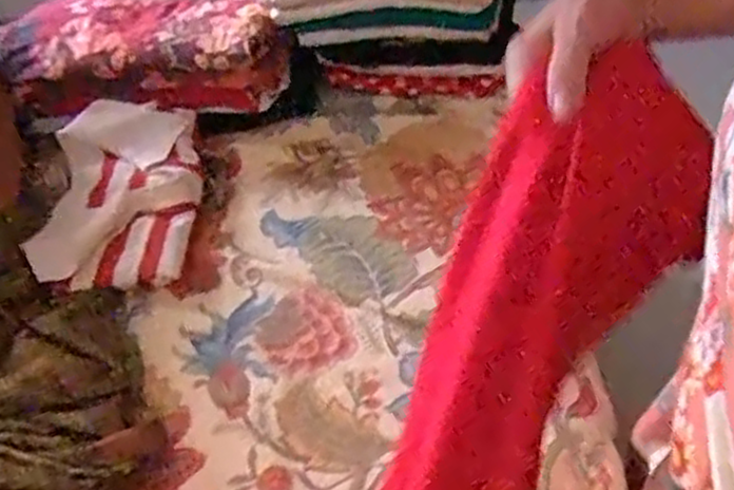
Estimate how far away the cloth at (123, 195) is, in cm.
83.7
